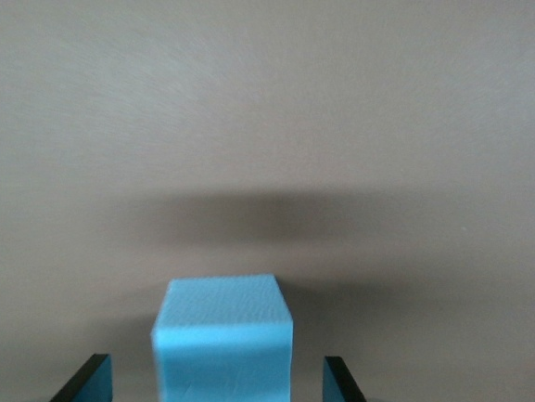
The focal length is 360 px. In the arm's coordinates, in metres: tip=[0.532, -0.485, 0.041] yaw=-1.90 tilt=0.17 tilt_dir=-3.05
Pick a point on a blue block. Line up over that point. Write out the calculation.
Blue block: pixel (222, 368)
Where the gripper would land: (218, 362)
Offset right in the picture ≈ 0.001 m
Offset up in the picture ≈ 0.011 m
Picture right, in the arm's axes = (cos(yaw), sin(yaw)) = (cos(-1.90), sin(-1.90)) = (-0.323, -0.946)
Picture up, in the arm's axes = (-sin(yaw), cos(yaw)) = (0.946, -0.323)
Move = offset right × picture right + offset up × picture up = 0.001 × (-0.323, -0.946) + 0.011 × (0.946, -0.323) = (0.010, -0.004) m
New position = tip + move = (0.532, -0.485) + (0.010, -0.004) = (0.542, -0.489) m
Distance to move = √(0.010² + (-0.004)²) = 0.011 m
Lined up already (within 0.02 m)? 0.011 < 0.02, so yes
